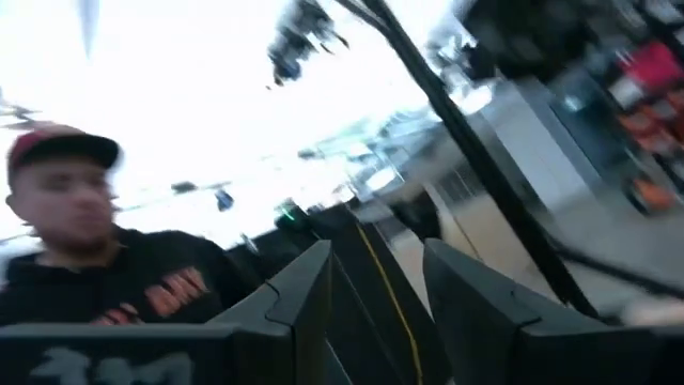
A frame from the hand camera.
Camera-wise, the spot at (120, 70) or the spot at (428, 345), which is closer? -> Pretty sure it's the spot at (120, 70).
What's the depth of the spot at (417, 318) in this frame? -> I'd say 9.2 ft.
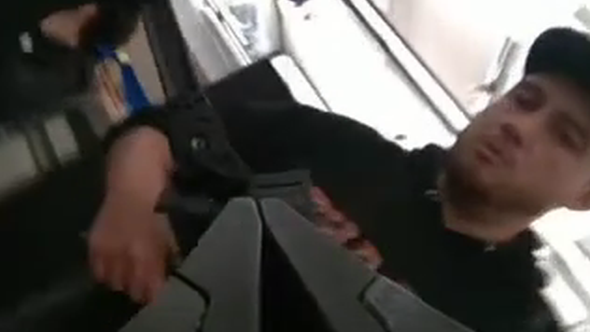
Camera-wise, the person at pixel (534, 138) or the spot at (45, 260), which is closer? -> Pretty sure it's the person at pixel (534, 138).
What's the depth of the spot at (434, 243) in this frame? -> I'd say 2.5 ft.
